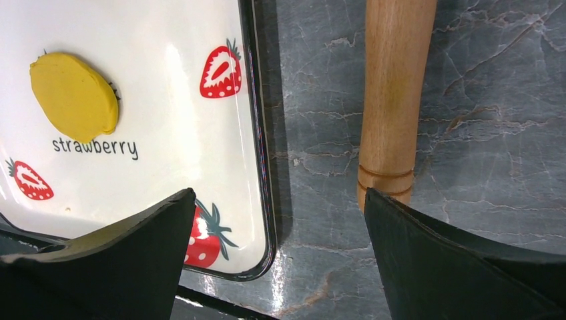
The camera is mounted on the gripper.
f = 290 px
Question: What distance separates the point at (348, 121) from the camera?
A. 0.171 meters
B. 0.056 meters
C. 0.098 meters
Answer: A.

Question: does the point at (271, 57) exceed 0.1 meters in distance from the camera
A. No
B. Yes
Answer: B.

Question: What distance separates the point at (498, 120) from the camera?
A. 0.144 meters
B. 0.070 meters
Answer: A.

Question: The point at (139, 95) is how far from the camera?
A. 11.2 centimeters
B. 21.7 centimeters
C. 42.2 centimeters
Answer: B.

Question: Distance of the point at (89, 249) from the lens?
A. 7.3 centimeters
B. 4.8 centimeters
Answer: A.

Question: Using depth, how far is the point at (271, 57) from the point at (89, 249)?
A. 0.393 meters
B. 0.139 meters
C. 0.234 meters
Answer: B.

